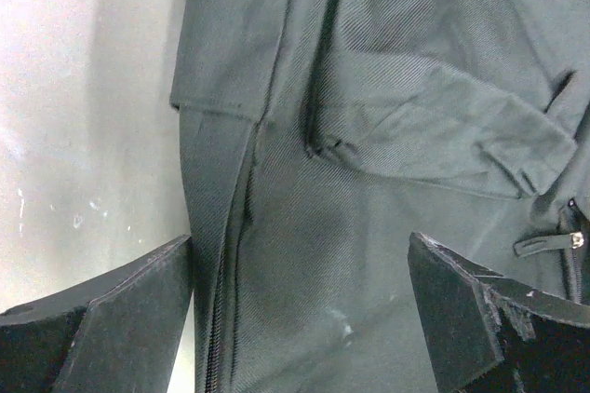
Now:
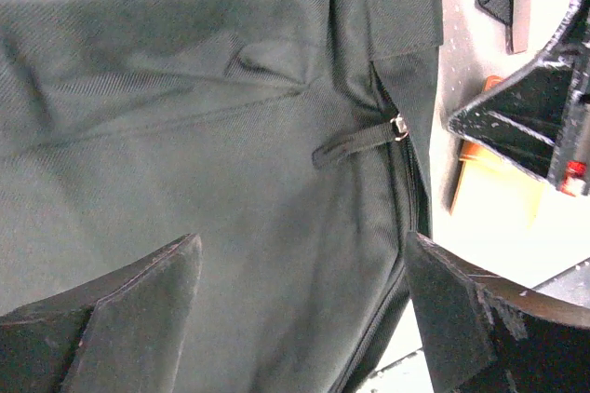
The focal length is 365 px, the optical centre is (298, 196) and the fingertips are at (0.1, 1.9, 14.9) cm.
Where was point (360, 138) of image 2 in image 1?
[550, 241]
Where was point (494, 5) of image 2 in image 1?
out of view
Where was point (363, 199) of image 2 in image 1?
[542, 285]
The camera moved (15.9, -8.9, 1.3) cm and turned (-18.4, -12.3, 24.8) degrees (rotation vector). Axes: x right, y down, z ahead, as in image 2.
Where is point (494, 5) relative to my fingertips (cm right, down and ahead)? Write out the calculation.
In image 1: out of view, so can't triangulate
Depth ≈ 24.2 cm
Right of the camera ≈ 13.2 cm
Down from the camera ≈ -12.9 cm
Offset = (right, down, depth) - fingertips = (13.2, -12.9, 24.2) - (0.1, 1.9, 14.9) = (13.1, -14.8, 9.3) cm
Is that point where the fingertips would close? no
